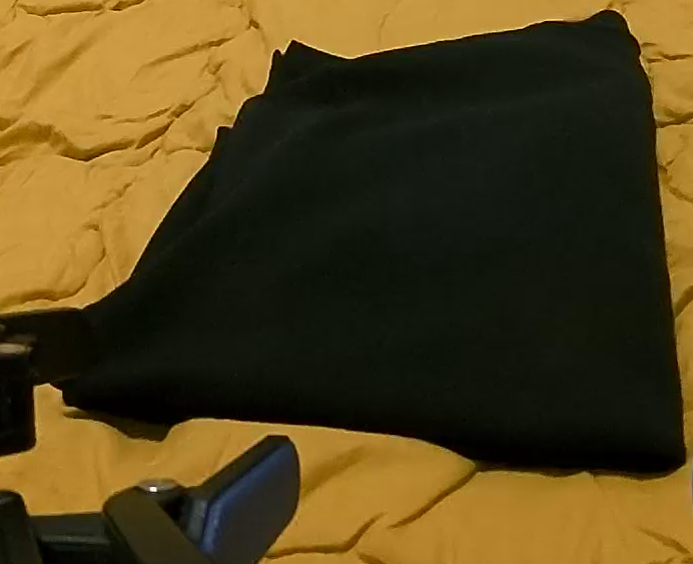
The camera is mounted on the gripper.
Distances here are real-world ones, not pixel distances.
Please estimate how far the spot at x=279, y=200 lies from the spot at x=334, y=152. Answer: ~1.9 inches.
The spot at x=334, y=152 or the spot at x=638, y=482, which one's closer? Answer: The spot at x=638, y=482.
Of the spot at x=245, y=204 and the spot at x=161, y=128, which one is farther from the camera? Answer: The spot at x=161, y=128.
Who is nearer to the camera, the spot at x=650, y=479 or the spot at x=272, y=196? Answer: The spot at x=650, y=479.
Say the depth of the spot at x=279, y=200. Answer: ~14.9 inches.
